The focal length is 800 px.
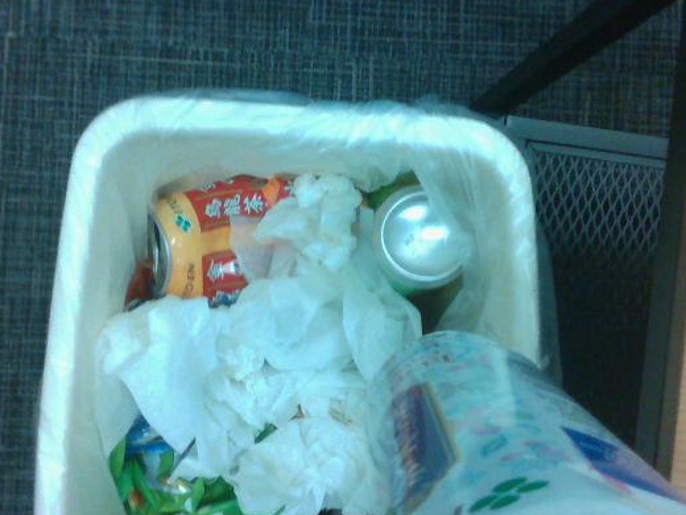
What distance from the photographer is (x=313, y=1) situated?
0.669 metres

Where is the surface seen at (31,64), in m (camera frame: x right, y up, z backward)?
(-0.254, 0.157, -0.646)

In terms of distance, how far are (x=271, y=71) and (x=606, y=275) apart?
0.343 m

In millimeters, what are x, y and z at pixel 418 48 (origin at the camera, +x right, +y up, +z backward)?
(64, 178, -680)

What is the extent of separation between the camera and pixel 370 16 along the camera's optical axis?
0.674 meters

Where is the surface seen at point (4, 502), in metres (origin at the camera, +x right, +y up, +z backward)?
(-0.274, -0.198, -0.651)

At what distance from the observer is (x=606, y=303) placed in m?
0.719

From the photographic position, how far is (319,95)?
2.197 ft

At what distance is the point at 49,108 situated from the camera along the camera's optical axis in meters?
0.648

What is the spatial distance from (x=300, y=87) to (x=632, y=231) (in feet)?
1.049

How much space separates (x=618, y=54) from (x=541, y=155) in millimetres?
117

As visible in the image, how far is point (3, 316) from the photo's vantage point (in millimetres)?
647

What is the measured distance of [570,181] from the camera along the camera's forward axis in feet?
2.336

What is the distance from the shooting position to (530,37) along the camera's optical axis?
2.262 ft

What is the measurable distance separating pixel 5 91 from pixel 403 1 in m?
0.336

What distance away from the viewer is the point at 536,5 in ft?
2.262

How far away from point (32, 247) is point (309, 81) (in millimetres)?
266

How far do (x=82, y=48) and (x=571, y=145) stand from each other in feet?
1.397
